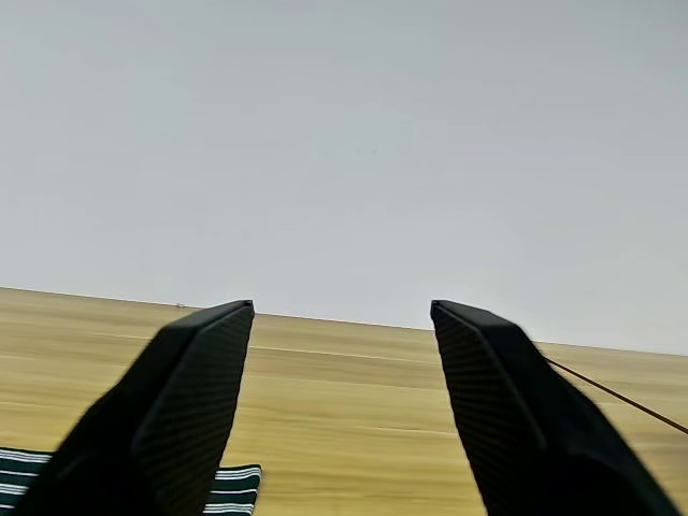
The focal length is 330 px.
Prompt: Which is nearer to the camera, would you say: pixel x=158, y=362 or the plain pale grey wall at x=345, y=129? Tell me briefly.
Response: Pixel x=158, y=362 is nearer.

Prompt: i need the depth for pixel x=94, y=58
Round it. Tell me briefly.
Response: Estimated at 55 centimeters.

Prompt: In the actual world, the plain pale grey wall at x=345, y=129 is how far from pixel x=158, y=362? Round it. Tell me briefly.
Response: Straight line: 58 centimeters.

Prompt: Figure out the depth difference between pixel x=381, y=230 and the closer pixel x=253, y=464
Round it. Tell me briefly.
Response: It's 32 centimeters farther away.

